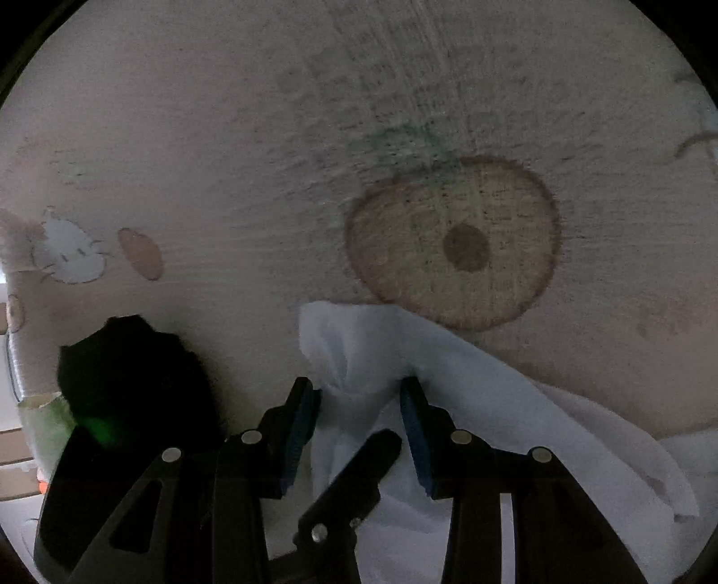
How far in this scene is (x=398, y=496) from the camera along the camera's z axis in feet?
0.433

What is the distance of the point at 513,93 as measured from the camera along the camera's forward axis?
0.178 ft

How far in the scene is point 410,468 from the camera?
0.127m

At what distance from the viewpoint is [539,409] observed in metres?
0.095

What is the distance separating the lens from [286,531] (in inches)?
7.13
